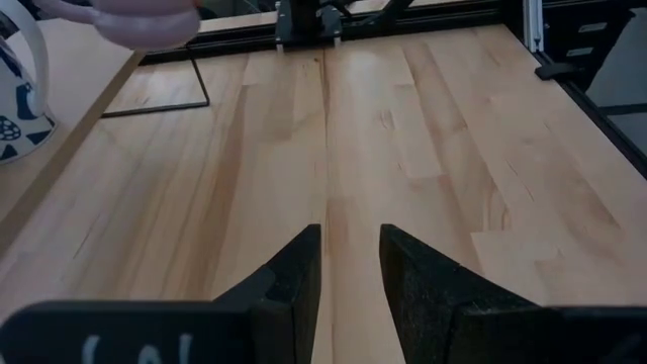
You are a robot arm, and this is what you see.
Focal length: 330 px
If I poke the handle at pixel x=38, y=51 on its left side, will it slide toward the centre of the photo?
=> Yes
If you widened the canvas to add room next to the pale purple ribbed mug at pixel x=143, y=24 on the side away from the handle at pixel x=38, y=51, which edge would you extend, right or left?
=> Right
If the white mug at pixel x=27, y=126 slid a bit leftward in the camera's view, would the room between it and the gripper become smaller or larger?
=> Larger
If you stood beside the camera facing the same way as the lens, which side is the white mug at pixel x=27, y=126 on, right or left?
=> Left
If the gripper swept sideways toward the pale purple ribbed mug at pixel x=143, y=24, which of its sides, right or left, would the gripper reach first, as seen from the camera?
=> Right
